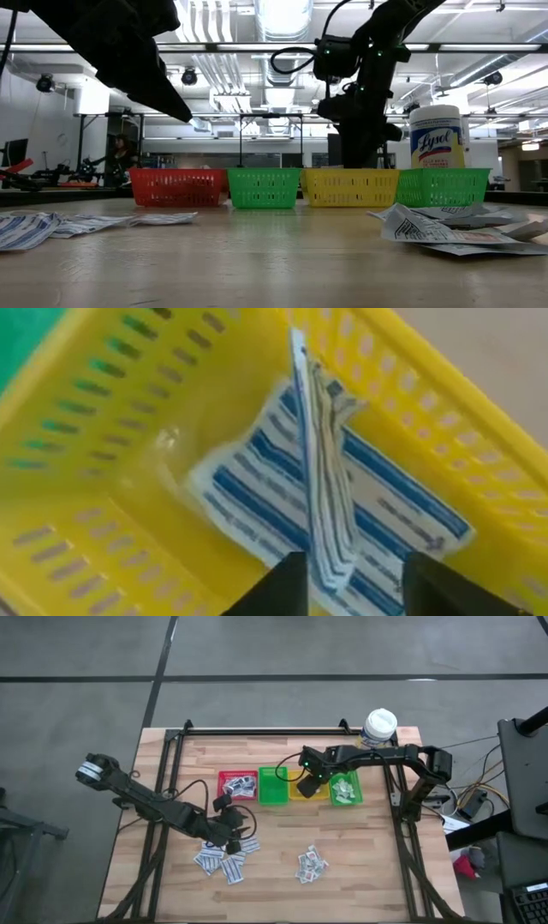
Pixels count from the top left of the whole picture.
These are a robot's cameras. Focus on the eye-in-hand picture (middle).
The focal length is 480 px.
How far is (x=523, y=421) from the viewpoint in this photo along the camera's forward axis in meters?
0.154

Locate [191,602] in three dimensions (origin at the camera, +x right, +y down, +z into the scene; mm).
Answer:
(-27, 47, 160)

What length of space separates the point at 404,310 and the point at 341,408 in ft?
0.129

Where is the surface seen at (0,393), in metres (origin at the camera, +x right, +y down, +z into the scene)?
(-0.065, -0.016, 0.122)

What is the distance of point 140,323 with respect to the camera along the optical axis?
0.133m

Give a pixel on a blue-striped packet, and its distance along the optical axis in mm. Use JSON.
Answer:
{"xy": [326, 484], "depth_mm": 149}

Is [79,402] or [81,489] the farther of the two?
[81,489]

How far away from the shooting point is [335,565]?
0.492 feet

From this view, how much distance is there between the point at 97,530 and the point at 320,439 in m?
0.077

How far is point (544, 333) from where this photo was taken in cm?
15.2

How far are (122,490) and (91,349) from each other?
6.2 cm

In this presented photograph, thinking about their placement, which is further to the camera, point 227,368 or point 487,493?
point 227,368

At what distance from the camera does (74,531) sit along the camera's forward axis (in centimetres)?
15.0

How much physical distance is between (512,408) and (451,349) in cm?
2.8

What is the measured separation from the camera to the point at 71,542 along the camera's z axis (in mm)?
146

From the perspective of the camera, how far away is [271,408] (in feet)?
0.533

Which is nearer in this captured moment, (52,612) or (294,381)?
(52,612)

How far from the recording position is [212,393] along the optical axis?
169 millimetres
